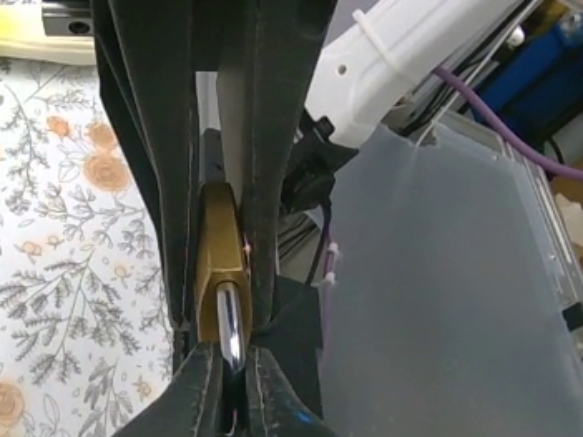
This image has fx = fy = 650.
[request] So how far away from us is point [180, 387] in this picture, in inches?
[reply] 4.3 inches
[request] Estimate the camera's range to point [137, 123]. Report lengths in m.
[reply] 0.167 meters
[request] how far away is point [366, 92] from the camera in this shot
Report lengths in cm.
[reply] 46.2 centimeters
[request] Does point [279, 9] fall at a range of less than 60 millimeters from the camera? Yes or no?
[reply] no
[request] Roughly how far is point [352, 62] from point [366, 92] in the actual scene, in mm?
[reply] 22 millimeters
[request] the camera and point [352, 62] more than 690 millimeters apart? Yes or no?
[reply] no
